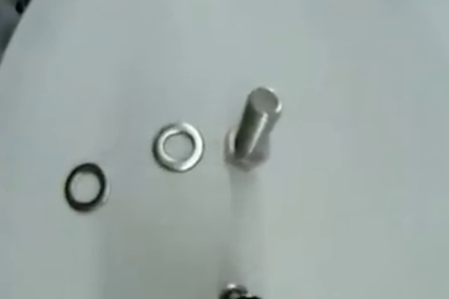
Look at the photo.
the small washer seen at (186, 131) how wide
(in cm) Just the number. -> 3.6
